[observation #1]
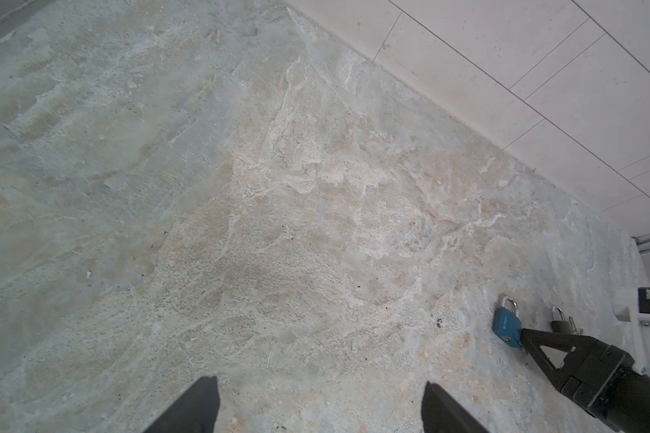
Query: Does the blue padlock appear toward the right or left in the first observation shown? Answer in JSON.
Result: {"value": "right"}
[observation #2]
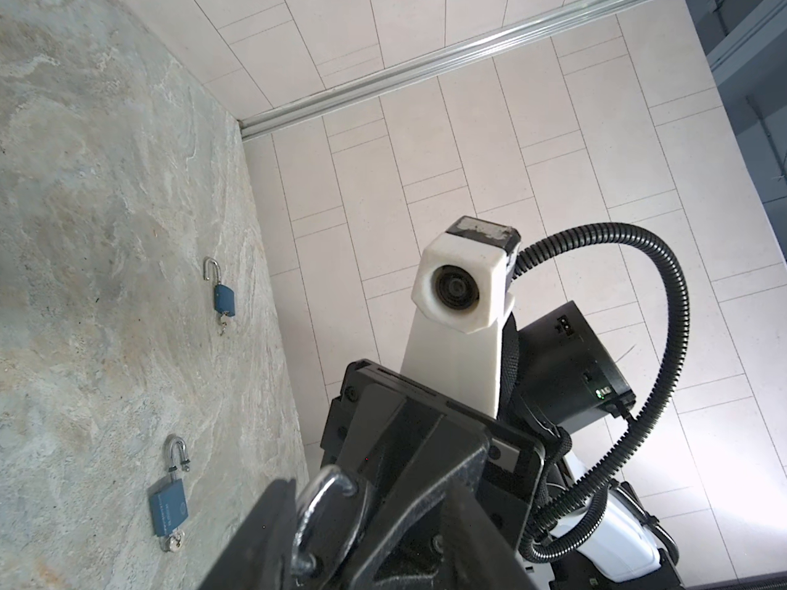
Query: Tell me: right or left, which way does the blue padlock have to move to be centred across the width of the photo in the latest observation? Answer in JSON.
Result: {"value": "right"}
